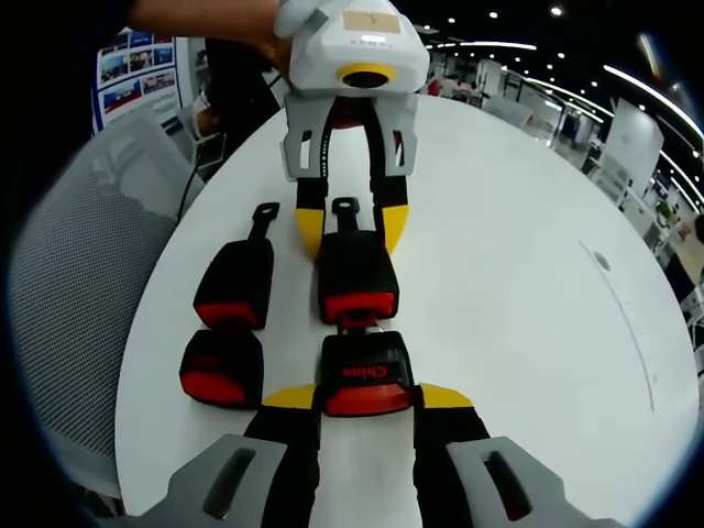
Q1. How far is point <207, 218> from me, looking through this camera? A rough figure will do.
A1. I'd say 24 cm.

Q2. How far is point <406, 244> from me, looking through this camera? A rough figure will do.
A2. I'd say 21 cm.

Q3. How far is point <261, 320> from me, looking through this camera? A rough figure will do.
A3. I'd say 14 cm.

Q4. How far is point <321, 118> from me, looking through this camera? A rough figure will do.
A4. I'd say 12 cm.

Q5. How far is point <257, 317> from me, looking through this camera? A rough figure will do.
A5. I'd say 14 cm.

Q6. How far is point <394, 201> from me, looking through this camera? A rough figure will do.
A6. I'd say 17 cm.

